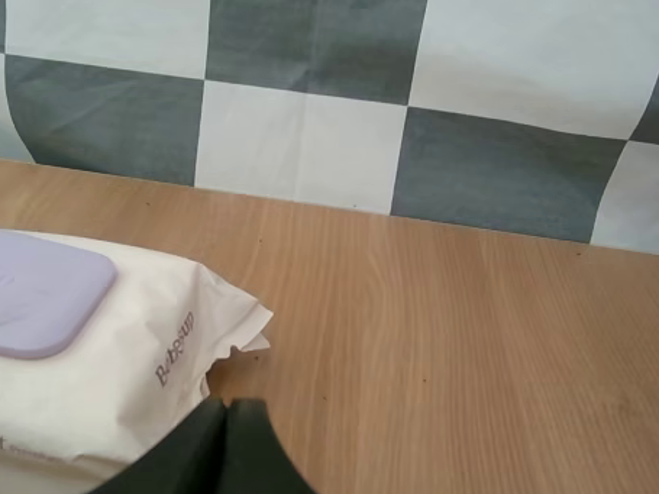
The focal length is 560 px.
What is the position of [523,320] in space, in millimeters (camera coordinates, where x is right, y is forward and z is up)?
(121, 356, -46)

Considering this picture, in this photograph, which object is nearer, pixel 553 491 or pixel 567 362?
pixel 553 491

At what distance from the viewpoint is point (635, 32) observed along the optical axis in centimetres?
37.8

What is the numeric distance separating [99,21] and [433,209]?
29.2 cm

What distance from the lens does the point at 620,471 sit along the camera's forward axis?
26.7 cm

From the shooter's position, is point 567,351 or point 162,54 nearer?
point 567,351

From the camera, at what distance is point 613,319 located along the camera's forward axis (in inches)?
14.50

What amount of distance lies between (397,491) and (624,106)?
0.31 metres

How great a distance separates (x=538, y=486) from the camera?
10.01 inches

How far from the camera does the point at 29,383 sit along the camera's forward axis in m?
0.18

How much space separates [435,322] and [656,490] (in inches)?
5.38

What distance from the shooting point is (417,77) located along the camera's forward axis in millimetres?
416

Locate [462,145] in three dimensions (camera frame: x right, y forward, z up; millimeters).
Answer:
(99, 430, 76)

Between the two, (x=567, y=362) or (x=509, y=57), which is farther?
(x=509, y=57)

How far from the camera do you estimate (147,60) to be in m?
0.42

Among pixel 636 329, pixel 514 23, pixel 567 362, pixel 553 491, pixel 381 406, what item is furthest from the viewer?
pixel 514 23

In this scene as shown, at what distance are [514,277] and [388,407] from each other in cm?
16.3

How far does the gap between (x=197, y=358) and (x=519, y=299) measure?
229 millimetres

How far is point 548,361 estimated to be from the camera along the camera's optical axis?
12.84 inches

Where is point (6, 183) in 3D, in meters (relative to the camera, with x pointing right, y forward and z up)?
(-0.246, 0.413, 0.049)

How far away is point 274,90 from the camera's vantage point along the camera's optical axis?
1.407 feet

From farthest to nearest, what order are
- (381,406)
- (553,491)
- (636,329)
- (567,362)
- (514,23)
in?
(514,23) > (636,329) > (567,362) > (381,406) > (553,491)

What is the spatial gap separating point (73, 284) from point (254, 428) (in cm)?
15.0
